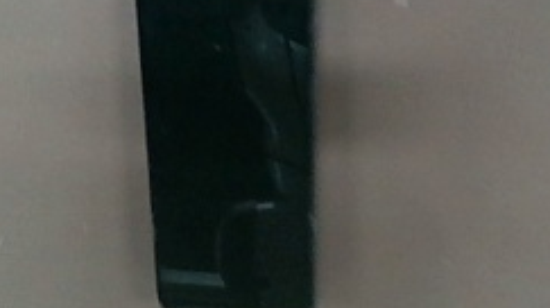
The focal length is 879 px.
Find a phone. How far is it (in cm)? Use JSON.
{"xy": [230, 139], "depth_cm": 36.5}
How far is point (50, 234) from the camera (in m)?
0.40
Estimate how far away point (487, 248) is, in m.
0.39
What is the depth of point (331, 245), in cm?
39.4
